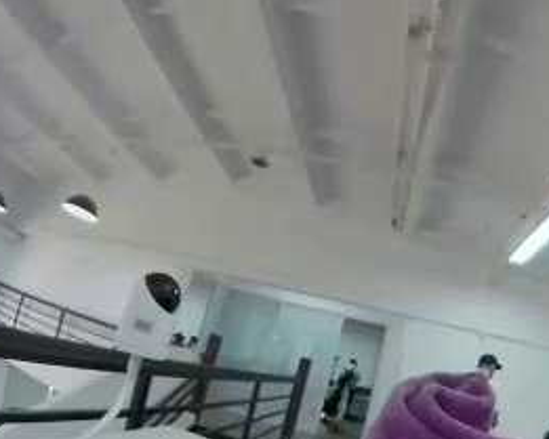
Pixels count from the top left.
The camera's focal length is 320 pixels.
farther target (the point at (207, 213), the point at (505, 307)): the point at (207, 213)
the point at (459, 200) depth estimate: 3.7 meters
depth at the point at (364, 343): 6.0 meters
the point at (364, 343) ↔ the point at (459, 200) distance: 3.7 meters
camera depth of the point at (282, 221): 5.5 meters
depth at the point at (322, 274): 4.9 meters
